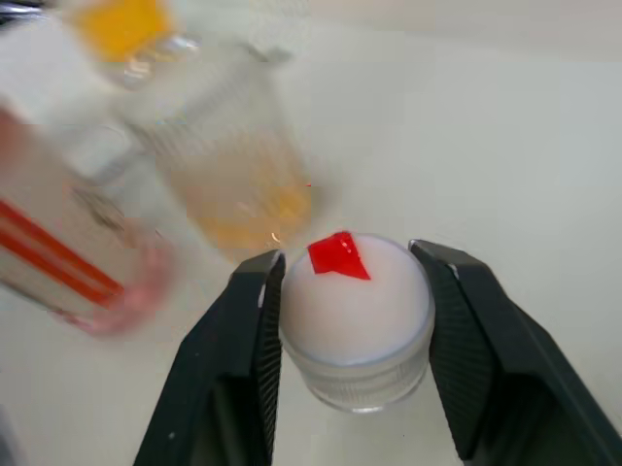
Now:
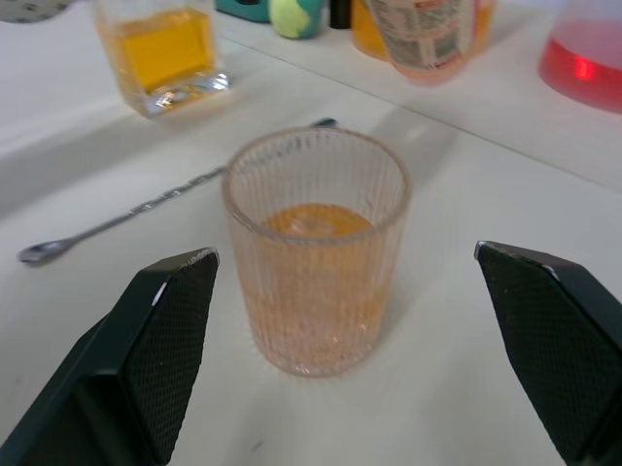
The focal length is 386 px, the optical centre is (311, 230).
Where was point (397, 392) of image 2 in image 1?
hidden
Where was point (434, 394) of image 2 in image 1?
hidden
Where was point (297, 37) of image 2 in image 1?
out of view
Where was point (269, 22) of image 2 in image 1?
out of view
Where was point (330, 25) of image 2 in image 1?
out of view
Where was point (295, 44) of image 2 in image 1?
out of view
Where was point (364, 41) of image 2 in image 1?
out of view
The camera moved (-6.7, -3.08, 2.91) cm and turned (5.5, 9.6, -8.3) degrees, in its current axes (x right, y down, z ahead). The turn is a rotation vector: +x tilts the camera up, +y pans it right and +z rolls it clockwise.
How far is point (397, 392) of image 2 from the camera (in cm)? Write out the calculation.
Match in image 1: hidden, so can't triangulate
Depth by eye ≈ 17.0 cm
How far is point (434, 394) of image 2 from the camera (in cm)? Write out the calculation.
Match in image 1: hidden, so can't triangulate
Depth by eye ≈ 16.8 cm
